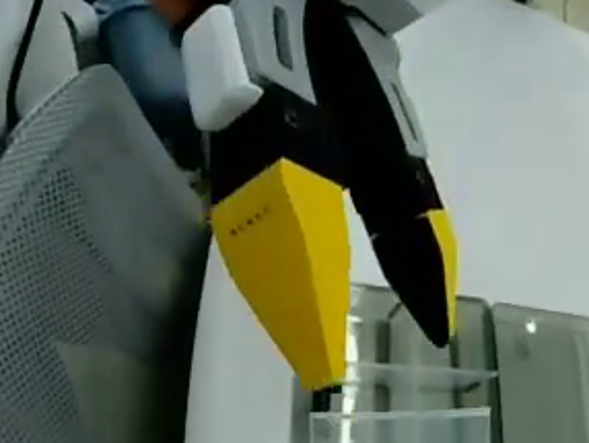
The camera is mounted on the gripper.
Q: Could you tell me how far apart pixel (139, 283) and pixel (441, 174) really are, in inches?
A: Approx. 10.9in
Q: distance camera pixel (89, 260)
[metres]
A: Approx. 0.242m
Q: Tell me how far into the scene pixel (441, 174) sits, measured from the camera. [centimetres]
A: Approx. 38.9cm
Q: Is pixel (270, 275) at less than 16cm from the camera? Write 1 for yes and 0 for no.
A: 1
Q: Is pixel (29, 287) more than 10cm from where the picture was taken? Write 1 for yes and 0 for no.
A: 1
